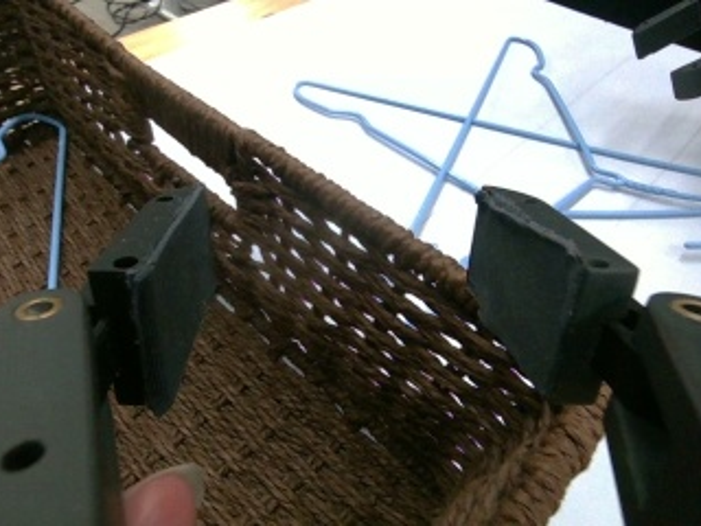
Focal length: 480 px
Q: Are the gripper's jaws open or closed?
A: The gripper's jaws are open, with a gap between them.
Q: Please tell me the depth of the spot at (207, 358) as seen from the camera. Report lengths in cm.
A: 23.6 cm
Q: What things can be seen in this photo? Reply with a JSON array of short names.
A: ["brown woven basket", "blue hangers", "black gripper jaws", "white surface", "fingertip"]
Q: In three-dimensional space, how far apart are the spot at (301, 402) and the basket wall seen at (327, 233), in cm?
A: 9.6 cm
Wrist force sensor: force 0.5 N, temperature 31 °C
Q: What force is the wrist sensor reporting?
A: 0.5 N
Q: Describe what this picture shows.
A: An open black gripper is held over the side of a brown woven basket, with blue hangers lying on a white surface beyond it and part of another inside the basket.
Q: Which of the basket wall seen at (327, 233) and the spot at (301, 402) is the camera farther from?
A: the spot at (301, 402)
